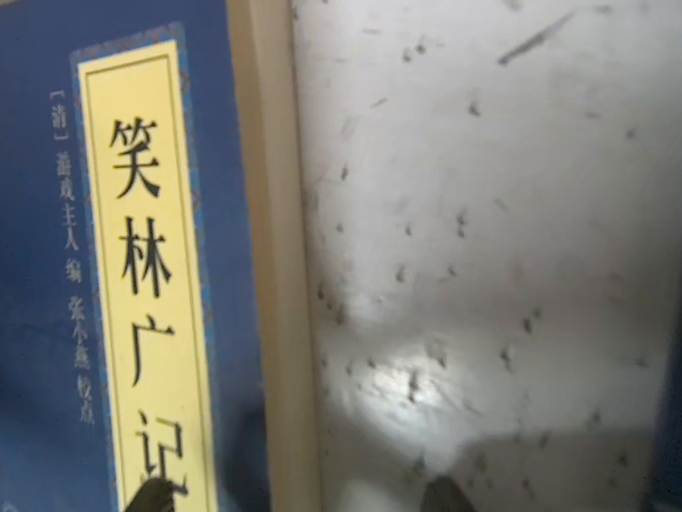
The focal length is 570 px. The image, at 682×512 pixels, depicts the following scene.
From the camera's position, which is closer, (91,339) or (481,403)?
(481,403)

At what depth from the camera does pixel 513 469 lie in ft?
0.33

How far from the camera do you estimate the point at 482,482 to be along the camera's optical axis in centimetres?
10.3

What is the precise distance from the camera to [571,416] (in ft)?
0.31

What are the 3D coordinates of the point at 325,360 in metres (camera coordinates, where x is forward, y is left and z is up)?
(0.114, 0.003, -0.018)

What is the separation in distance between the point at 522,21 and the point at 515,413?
0.189 ft

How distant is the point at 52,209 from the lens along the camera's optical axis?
123 millimetres

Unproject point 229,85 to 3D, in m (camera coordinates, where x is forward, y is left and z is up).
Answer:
(0.091, 0.019, 0.027)

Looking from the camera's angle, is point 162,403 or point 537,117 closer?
point 537,117

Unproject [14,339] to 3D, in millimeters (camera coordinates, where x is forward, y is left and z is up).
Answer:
(139, 81, -19)

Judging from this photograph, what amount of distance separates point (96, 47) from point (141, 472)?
0.08 metres

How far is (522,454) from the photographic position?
0.10 metres

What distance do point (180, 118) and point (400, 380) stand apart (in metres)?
0.06

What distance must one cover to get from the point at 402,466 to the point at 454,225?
0.04 m

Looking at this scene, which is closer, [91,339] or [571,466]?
[571,466]

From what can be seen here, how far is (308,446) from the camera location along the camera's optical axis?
113 millimetres

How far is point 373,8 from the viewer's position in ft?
0.31

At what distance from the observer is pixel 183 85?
0.10 metres

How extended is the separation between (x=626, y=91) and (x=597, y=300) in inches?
1.13

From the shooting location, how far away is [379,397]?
4.29 inches

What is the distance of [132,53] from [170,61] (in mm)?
10
